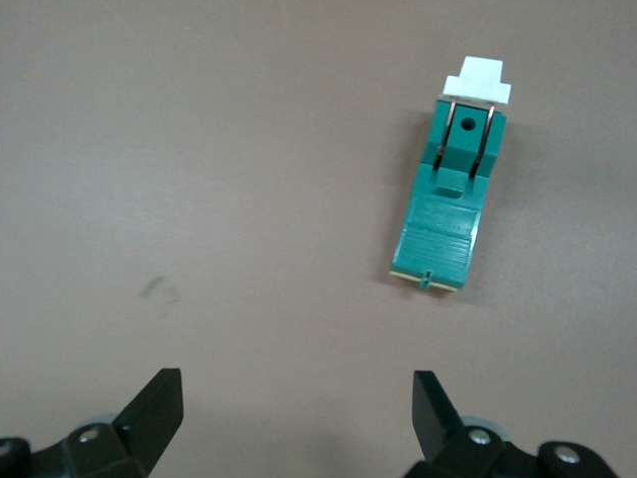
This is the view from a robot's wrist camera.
the load switch at (451,214) camera depth:
9 inches.
sensor-to-surface at (137,140) distance:
12 inches.
shallower of the surface at (348,221) and the surface at (206,57):
The surface at (348,221).
depth at the surface at (313,136):
12 inches.
camera-to-surface at (623,74) distance:
11 inches.
